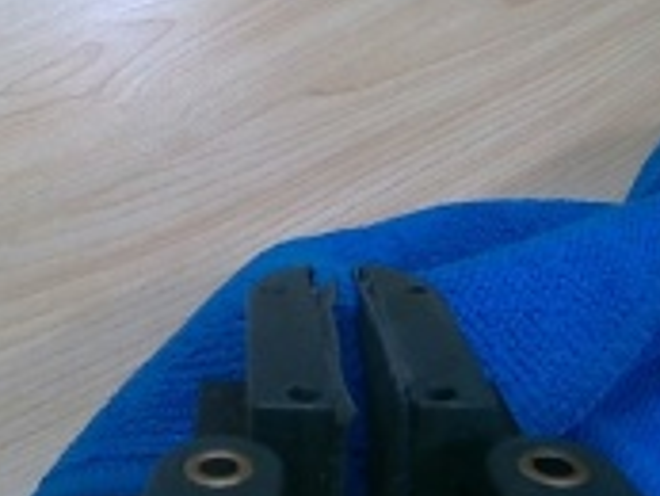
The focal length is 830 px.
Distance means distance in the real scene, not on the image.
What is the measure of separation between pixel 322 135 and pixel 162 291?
0.073m

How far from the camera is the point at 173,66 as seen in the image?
25.2cm

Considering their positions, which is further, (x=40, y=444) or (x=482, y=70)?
(x=482, y=70)

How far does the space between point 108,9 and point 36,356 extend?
12.7 centimetres

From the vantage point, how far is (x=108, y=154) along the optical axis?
0.739 feet

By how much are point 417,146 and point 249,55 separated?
2.37 inches

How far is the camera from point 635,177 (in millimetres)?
259

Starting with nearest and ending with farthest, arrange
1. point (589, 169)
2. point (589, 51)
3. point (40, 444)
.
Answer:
point (40, 444) → point (589, 169) → point (589, 51)

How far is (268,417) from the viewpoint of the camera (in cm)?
7.9

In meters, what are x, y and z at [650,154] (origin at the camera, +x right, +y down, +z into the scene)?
(0.097, -0.028, 0.264)

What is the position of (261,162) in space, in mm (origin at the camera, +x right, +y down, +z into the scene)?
(-20, -24, 234)

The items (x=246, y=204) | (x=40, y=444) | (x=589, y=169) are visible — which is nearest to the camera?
(x=40, y=444)

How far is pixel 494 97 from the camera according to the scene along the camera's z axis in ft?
0.884

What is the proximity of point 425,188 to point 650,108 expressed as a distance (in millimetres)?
90

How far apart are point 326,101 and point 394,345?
0.172m

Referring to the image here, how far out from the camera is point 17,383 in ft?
0.588

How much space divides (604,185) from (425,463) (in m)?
0.193

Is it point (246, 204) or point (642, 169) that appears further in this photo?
point (642, 169)

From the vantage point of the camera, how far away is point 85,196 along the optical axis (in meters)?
0.215

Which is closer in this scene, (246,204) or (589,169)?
(246,204)

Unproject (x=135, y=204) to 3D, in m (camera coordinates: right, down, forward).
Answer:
(-0.052, -0.012, 0.217)

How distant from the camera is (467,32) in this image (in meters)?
0.288

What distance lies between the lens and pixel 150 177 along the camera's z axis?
22.3cm
